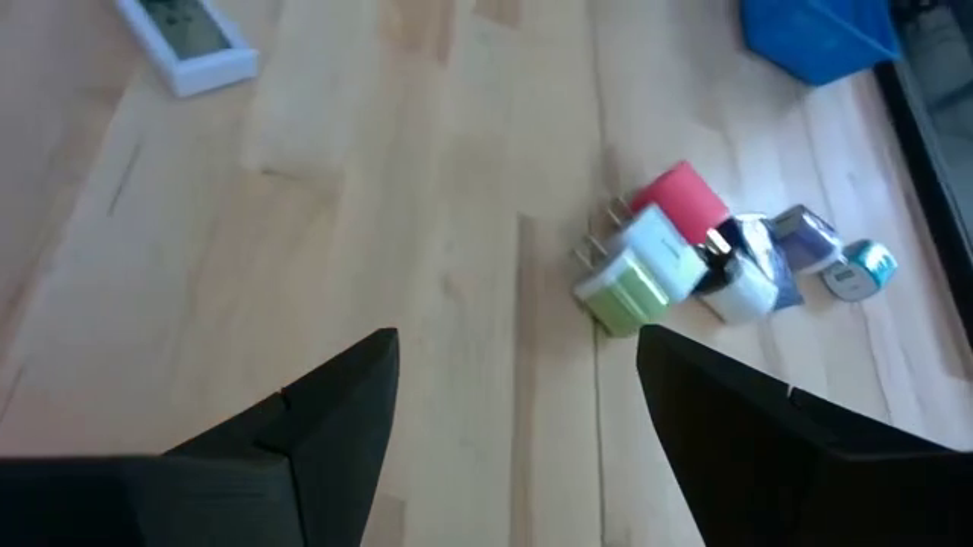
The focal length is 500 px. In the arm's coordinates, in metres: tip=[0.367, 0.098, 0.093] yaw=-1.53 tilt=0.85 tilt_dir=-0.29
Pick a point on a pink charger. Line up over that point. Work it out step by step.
Pink charger: pixel (680, 192)
Going straight down, the gripper lands at: (420, 417)
Error right in the picture ≈ 0.130 m
Error up in the picture ≈ 0.120 m
Picture right, in the arm's axes = (cos(yaw), sin(yaw)) = (cos(-1.53), sin(-1.53)) = (0.041, -0.999)
Picture up, in the arm's axes = (-sin(yaw), cos(yaw)) = (0.999, 0.041)
Move = error right × picture right + error up × picture up = 0.130 × (0.041, -0.999) + 0.120 × (0.999, 0.041) = (0.125, -0.125) m
Goal = tip + move = (0.367, 0.098) + (0.125, -0.125) = (0.492, -0.027) m
Length of the move = √(0.125² + (-0.125)²) = 0.177 m
Already lined up (within 0.02 m)? 0.177 ≥ 0.02, so no
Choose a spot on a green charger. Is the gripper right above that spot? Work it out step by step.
Green charger: pixel (624, 297)
Going straight down, the gripper lands at: (420, 417)
Error right in the picture ≈ 0.086 m
Error up in the picture ≈ 0.055 m
Picture right, in the arm's axes = (cos(yaw), sin(yaw)) = (cos(-1.53), sin(-1.53)) = (0.041, -0.999)
Picture up, in the arm's axes = (-sin(yaw), cos(yaw)) = (0.999, 0.041)
Move = error right × picture right + error up × picture up = 0.086 × (0.041, -0.999) + 0.055 × (0.999, 0.041) = (0.058, -0.084) m
Goal = tip + move = (0.367, 0.098) + (0.058, -0.084) = (0.425, 0.014) m
Length of the move = √(0.058² + (-0.084)²) = 0.102 m
Lined up (within 0.02 m)? 0.102 ≥ 0.02, so no
